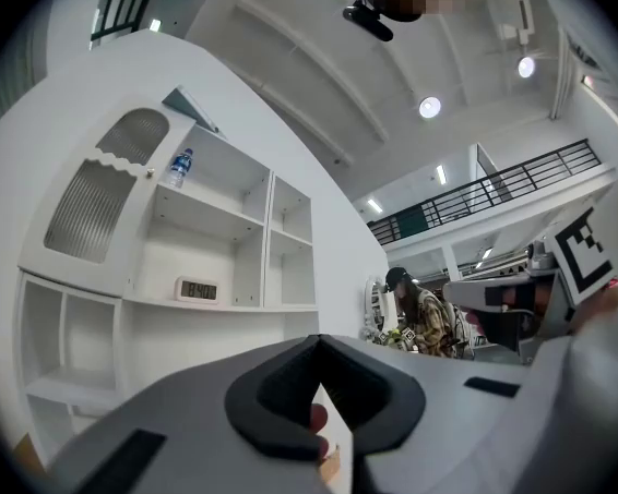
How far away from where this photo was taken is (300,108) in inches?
147.82

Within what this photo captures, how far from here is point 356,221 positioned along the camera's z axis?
1.991 metres

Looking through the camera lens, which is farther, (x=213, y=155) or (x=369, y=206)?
(x=369, y=206)

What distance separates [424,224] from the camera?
12.124 ft

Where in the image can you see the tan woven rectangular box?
(330, 464)

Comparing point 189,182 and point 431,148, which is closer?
point 189,182

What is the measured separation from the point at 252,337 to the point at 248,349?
0.196 ft

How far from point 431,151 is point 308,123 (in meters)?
3.818

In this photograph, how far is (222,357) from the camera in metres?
0.574

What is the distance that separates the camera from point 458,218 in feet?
10.299

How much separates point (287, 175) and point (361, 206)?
5.095 m

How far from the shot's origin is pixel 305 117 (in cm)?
398.1

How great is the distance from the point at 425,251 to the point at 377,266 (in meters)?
2.330

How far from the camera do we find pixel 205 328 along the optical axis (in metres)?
0.573

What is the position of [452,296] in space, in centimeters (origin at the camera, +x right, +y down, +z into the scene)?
(16.1, 5.5, 14.4)

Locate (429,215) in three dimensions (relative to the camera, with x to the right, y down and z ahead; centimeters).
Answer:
(302.1, -81.4, 352.5)

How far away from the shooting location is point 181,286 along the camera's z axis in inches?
15.42

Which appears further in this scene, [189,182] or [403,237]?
[403,237]
